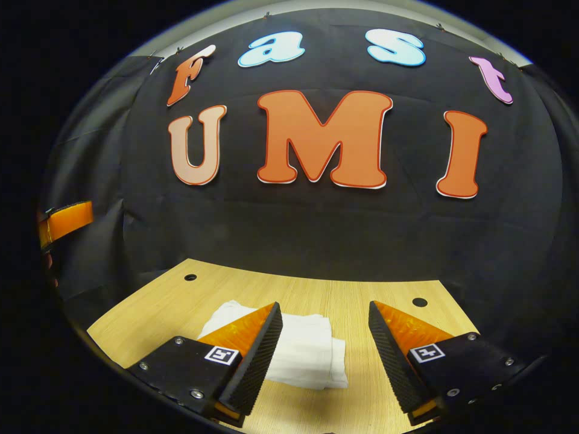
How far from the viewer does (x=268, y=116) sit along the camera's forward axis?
48.4 cm

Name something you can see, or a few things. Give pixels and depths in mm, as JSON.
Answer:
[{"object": "light wooden table", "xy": [356, 301], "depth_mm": 511}, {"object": "folded trousers", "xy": [302, 352], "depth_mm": 296}]

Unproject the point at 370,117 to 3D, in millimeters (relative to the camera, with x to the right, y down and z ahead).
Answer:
(195, -297, 404)

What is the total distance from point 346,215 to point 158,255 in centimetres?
91.2

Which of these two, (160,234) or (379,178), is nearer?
(379,178)

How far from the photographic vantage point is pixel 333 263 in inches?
23.79

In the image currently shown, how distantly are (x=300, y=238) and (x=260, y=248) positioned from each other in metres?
0.159

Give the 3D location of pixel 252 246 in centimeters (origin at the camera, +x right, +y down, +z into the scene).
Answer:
(-13.3, 11.6, 66.8)

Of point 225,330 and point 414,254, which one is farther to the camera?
point 414,254

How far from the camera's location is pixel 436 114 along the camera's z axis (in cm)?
34.5

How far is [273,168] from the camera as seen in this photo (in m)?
0.535

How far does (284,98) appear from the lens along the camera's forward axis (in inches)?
17.83

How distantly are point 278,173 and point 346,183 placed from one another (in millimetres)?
191

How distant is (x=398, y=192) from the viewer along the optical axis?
0.456 m

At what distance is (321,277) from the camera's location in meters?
0.638

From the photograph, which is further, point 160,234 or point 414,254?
point 160,234

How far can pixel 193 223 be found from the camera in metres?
0.706

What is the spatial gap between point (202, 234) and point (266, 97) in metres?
0.590
